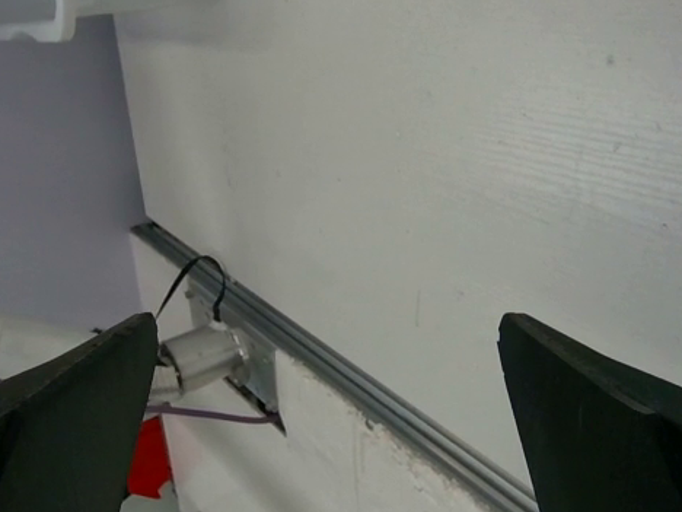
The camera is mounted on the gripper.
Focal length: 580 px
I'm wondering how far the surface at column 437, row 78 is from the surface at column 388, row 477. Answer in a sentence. The distance from the surface at column 388, row 477 to the surface at column 437, row 78 is 33.4 centimeters.
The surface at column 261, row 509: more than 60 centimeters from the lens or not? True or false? True
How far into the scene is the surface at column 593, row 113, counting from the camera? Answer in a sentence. The range from the camera to the surface at column 593, row 113 is 26.4 centimeters.
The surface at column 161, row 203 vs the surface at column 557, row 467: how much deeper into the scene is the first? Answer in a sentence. Depth-wise, the surface at column 161, row 203 exceeds the surface at column 557, row 467 by 63.3 centimeters.
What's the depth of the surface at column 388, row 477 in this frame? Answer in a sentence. The surface at column 388, row 477 has a depth from the camera of 49.2 centimeters.
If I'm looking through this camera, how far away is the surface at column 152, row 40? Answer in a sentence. The camera depth at the surface at column 152, row 40 is 61.8 centimeters.
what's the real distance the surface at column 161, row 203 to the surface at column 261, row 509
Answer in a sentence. A straight line from the surface at column 161, row 203 to the surface at column 261, row 509 would be 42.9 centimeters long.
